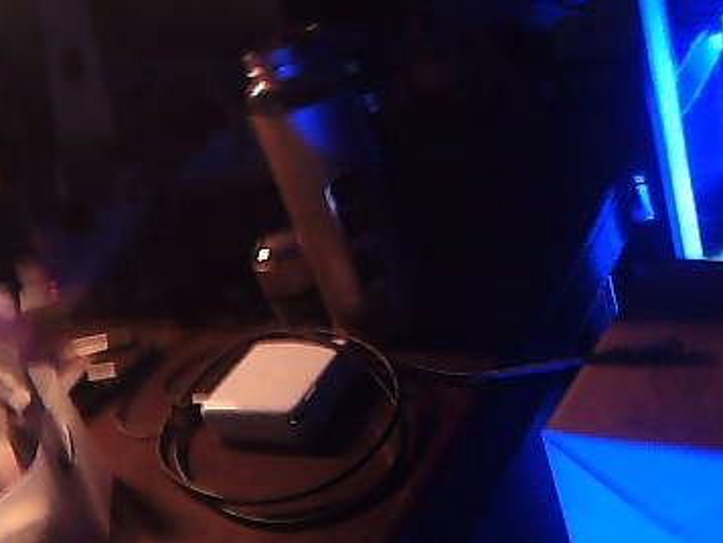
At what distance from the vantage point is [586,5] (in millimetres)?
775

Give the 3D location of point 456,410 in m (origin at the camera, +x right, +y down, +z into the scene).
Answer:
(0.057, 0.083, 0.550)

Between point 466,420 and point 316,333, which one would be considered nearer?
point 466,420

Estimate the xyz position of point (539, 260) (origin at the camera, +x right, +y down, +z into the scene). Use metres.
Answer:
(0.134, -0.008, 0.690)

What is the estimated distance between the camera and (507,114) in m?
0.954

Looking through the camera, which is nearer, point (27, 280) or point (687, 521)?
point (687, 521)

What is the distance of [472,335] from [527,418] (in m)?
0.069

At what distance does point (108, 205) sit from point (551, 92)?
1.673ft

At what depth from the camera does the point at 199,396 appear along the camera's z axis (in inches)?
24.91

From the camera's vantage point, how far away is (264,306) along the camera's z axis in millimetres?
764

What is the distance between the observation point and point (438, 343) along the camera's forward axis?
2.056ft

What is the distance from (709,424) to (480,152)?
0.549 m

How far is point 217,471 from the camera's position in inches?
22.50

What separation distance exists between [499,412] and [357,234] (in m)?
0.150

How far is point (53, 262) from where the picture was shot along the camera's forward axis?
2.995 feet

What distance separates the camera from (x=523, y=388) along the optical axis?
0.588 m

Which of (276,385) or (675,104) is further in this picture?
(675,104)

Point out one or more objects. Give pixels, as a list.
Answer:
- looped cable (260, 505)
